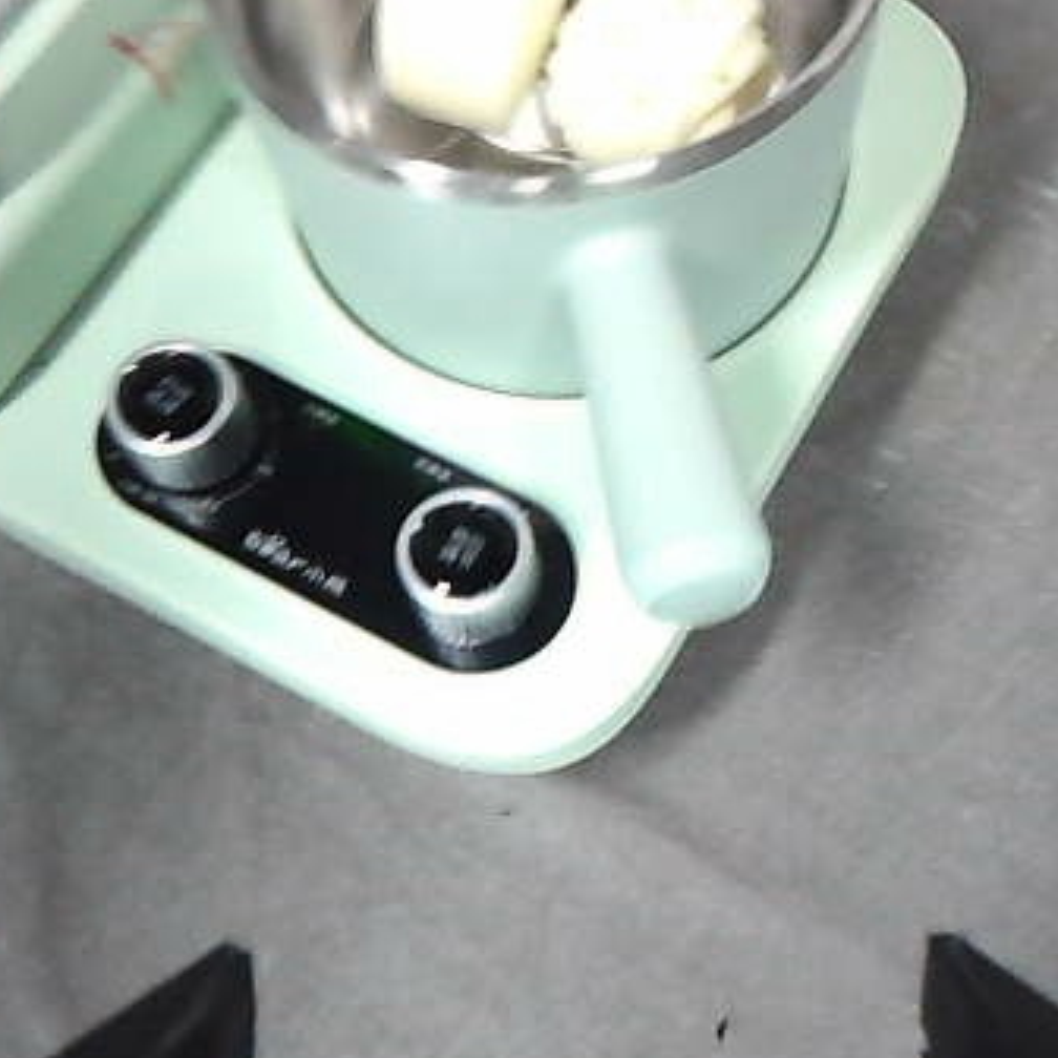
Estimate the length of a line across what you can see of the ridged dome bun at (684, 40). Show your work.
Actual size: about 5.4 cm
Endpoints: (544, 99), (762, 9)
Apparent size = sqrt((762 - 544)^2 + (99 - 9)^2) = 236 px
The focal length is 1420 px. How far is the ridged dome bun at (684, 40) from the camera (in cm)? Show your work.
Distance = focal length * actual size / apparent size = 1420 * 5.4 / 236 = 32.5 cm
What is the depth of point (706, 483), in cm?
28.4
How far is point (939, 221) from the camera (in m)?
0.445
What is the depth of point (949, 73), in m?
0.397
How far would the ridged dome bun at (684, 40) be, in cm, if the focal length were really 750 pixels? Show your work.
Distance = focal length * actual size / apparent size = 750 * 5.4 / 236 = 17.2 cm
